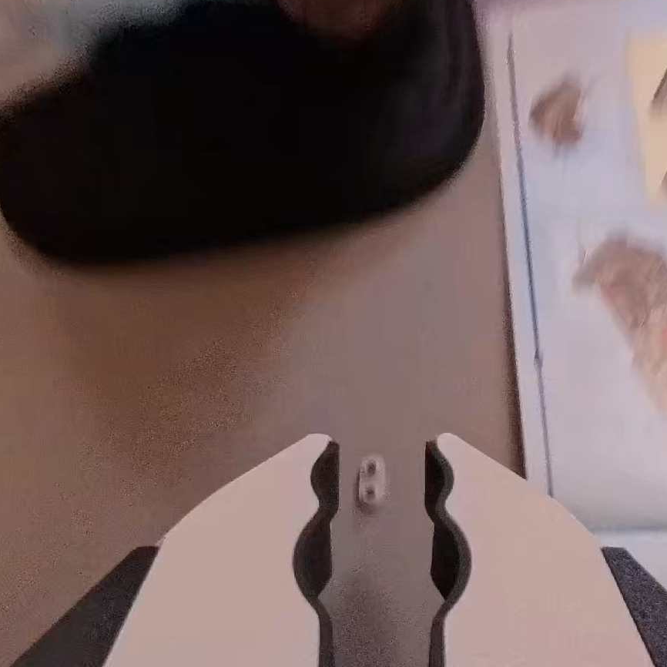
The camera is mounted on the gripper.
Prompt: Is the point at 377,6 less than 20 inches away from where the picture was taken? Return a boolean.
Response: true

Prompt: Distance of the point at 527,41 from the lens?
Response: 9.9 inches

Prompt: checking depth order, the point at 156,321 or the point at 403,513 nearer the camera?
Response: the point at 403,513

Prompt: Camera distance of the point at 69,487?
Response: 8.5 inches

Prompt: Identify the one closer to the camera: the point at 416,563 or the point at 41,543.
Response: the point at 416,563

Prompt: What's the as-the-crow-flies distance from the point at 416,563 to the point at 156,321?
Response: 5.0 inches

